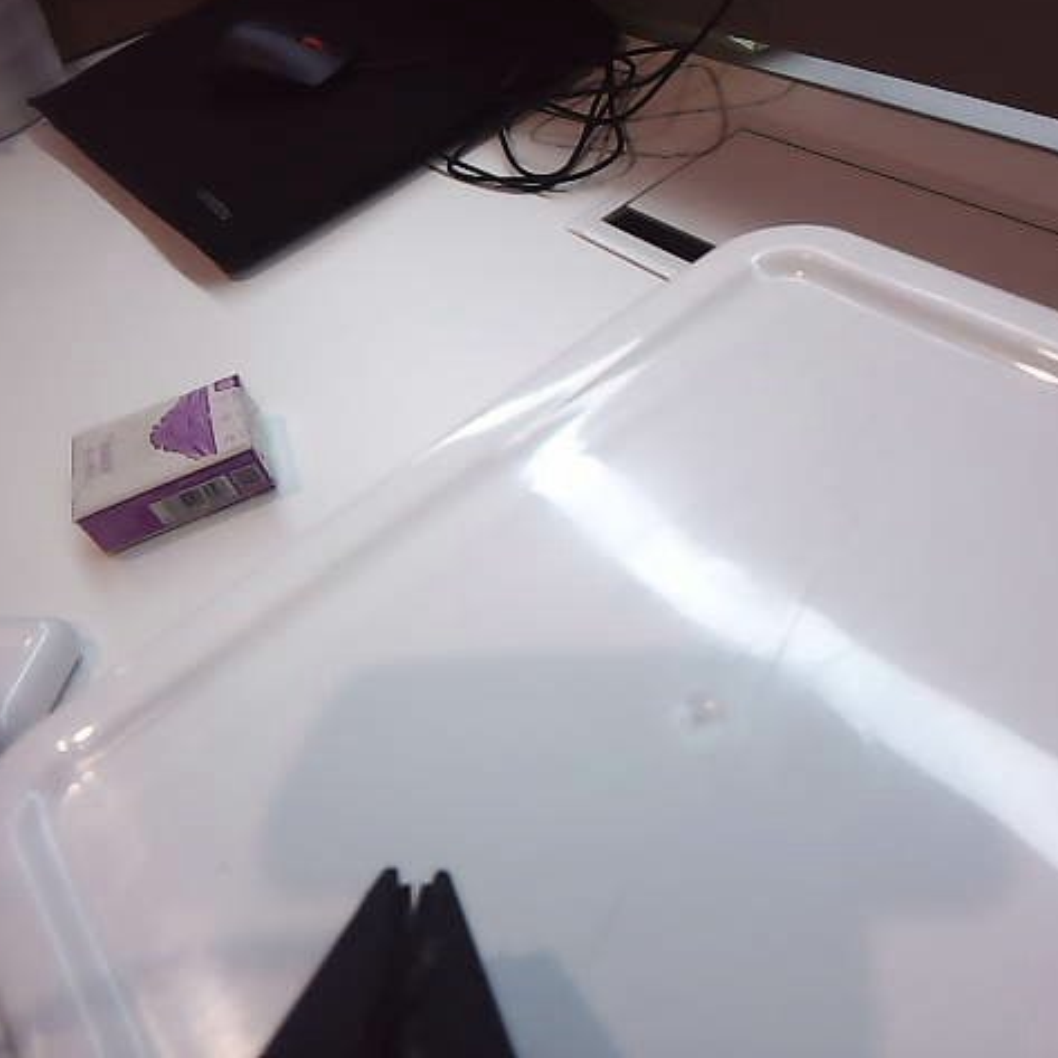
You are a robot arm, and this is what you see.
Give the true size of the purple-and-white box along its longest axis.
I'd say 3 in.

